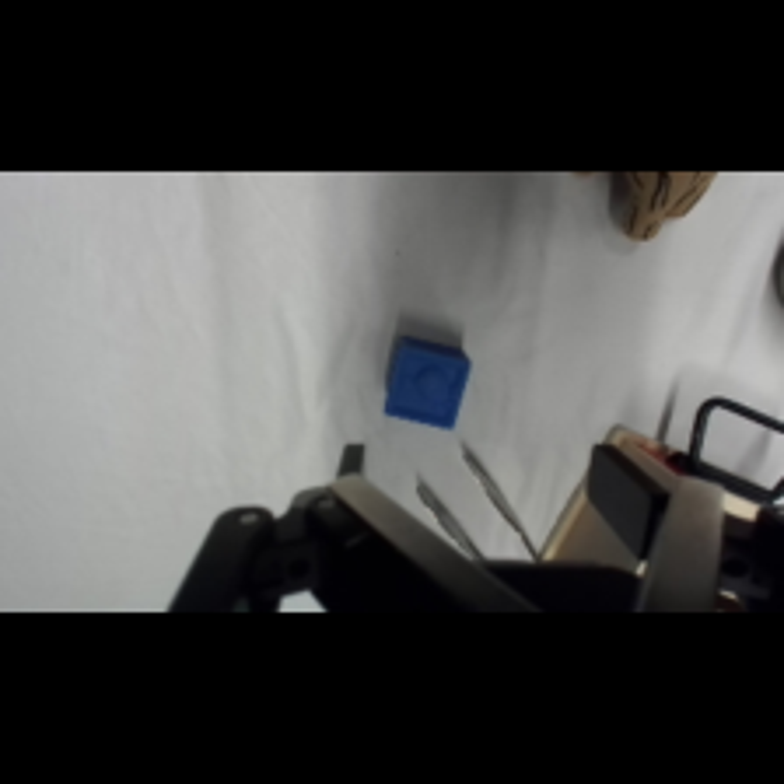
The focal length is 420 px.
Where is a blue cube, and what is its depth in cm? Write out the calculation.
Position in the image: (428, 383)
Opposite edges: (393, 374), (464, 392)
Apparent size = √((464 − 393)² + (392 − 374)²) = 73 px
True size ≈ 5.6 cm
Depth = focal length × true size / apparent size = 420 × 5.6 / 73 = 32.2 cm
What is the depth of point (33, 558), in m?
0.425
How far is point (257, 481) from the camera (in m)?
0.397
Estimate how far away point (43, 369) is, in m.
0.372
